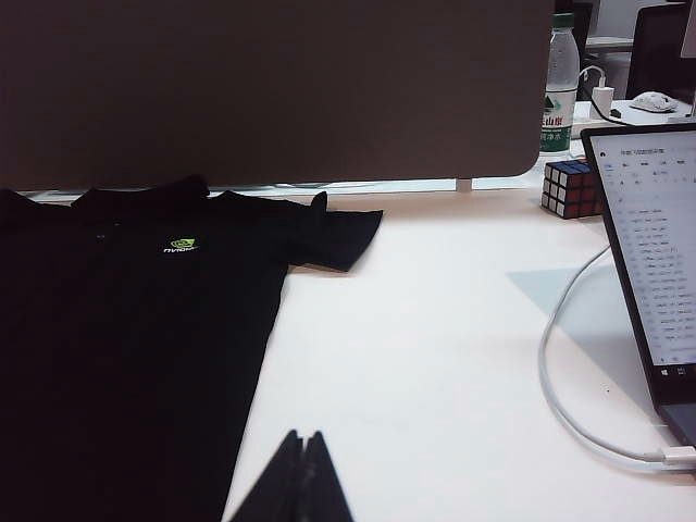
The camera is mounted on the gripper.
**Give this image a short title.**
Black shirt on a white desk

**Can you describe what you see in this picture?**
A black polo shirt lies on a white desk beside a dark divider, with an open laptop, a puzzle cube and a plastic water bottle on the right.

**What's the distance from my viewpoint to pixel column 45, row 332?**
42.8 cm.

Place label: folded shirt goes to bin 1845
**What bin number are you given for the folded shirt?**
Bin 1845

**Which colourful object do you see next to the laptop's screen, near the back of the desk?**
A puzzle cube

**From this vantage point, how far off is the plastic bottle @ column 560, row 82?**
78.6 cm.

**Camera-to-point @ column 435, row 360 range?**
38.8 cm.

